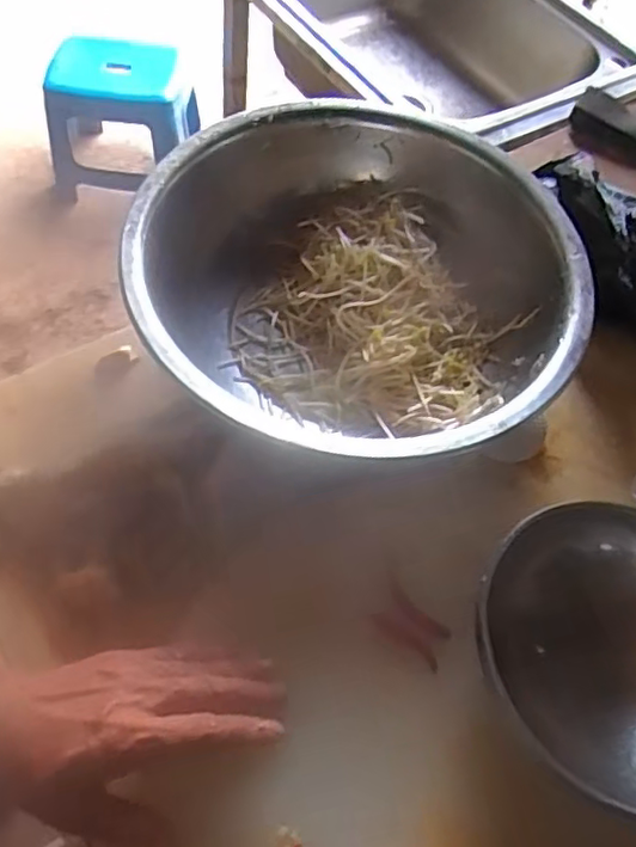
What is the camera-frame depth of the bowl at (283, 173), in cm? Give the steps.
Opposite edges: (119, 281), (593, 281)
Real size across the view ≈ 40.2 cm
Size in the image = 593 - 119 = 474 px
Focal length ≈ 730 px
Depth = focal length * real size / size in the image = 730 * 40.2 / 474 = 61.9 cm
